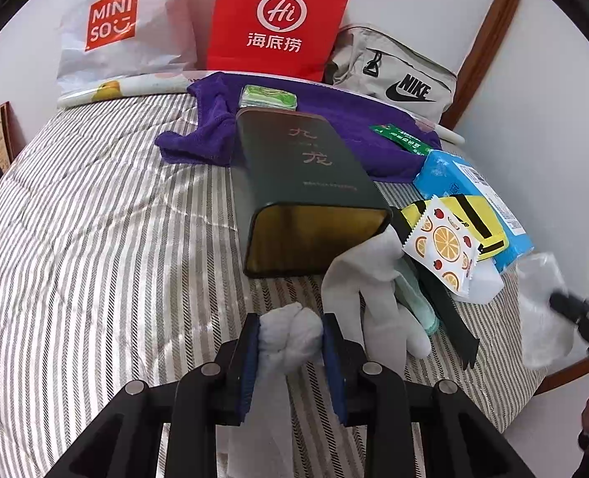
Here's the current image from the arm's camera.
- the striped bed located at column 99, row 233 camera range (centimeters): 14.3
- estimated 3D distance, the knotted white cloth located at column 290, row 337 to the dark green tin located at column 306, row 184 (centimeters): 7.3
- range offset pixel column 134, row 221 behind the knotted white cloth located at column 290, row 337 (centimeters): 5.3
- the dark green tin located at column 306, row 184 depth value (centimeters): 12.4
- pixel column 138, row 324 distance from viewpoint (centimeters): 11.6
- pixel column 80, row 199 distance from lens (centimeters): 15.7
